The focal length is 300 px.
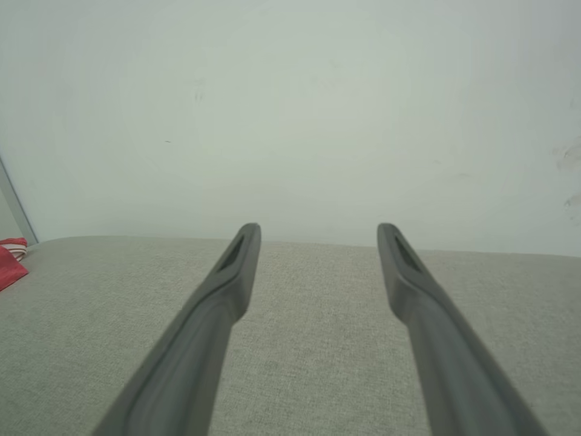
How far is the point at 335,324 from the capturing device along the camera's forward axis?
1.008ft

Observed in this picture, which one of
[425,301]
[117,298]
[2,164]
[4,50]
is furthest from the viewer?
[2,164]

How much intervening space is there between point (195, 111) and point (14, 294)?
0.461m

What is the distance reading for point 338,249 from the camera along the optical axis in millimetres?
481

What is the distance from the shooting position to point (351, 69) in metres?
0.548

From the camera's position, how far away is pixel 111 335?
33.5cm

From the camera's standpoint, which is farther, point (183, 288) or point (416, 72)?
point (416, 72)

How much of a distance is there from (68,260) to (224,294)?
594 millimetres

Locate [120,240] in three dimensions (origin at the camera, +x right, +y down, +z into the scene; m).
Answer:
(-0.345, 0.045, 0.626)

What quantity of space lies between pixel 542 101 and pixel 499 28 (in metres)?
0.149

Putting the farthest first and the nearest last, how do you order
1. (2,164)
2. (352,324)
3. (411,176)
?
(2,164), (411,176), (352,324)

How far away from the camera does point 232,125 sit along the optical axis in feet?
2.175

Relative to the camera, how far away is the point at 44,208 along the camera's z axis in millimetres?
958

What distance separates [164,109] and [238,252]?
2.331 ft

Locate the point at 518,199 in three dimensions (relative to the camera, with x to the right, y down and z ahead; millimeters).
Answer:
(452, -37, 542)

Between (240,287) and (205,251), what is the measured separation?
445 mm

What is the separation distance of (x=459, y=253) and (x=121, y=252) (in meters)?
0.570

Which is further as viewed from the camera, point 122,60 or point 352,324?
point 122,60

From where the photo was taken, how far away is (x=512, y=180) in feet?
1.748

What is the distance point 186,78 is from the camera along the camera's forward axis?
656 mm

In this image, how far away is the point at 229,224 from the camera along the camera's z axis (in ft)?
2.515

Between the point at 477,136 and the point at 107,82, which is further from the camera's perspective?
the point at 107,82

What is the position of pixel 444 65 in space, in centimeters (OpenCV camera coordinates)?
(27.6, -27.5, 49.9)
